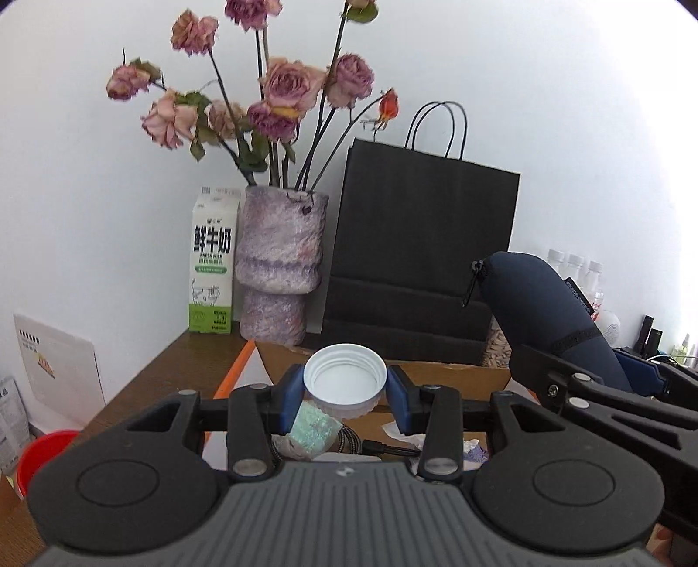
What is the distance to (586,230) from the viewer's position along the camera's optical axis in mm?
524

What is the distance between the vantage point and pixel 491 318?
451mm

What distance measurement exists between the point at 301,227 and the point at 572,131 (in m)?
0.561

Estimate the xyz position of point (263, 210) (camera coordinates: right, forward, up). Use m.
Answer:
(-0.110, 0.413, 0.108)

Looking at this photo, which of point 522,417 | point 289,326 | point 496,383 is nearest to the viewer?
point 522,417

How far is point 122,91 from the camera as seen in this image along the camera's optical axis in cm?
29.8

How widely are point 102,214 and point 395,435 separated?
0.686 m

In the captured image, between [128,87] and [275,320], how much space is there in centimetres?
40.5

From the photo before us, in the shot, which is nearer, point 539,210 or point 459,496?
point 459,496

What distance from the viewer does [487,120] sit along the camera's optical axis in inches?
18.95

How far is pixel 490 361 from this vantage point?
48.3 centimetres

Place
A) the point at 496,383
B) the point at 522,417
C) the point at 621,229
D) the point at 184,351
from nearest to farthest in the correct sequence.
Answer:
the point at 522,417, the point at 496,383, the point at 184,351, the point at 621,229

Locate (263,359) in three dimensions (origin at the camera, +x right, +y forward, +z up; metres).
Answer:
(-0.091, 0.347, -0.074)

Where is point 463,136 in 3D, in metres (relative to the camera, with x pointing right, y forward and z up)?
(0.202, 0.490, 0.268)

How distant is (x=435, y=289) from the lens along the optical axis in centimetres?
45.0

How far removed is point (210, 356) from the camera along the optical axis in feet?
1.385

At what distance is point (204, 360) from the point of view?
1.347 feet

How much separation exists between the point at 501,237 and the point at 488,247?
23 millimetres

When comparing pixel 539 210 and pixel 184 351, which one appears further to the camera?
pixel 539 210

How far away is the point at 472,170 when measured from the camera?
41.1 centimetres

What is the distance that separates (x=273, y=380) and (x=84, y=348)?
2.069ft

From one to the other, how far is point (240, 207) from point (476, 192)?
0.343 metres
